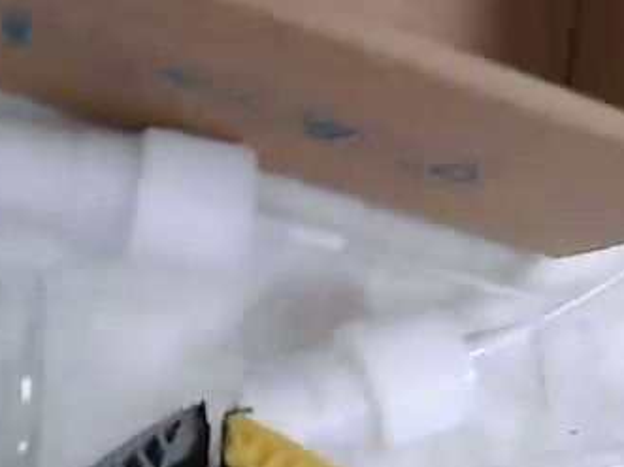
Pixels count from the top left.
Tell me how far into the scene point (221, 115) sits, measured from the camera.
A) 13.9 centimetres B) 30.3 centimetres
A
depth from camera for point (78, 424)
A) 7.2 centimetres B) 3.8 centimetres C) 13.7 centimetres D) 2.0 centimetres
C
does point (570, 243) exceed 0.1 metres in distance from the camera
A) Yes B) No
A
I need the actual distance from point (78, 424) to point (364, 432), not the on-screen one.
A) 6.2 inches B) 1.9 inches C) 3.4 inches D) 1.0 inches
B
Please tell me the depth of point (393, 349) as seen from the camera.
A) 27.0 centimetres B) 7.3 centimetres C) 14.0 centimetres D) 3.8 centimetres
C
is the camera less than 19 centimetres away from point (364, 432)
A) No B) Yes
B
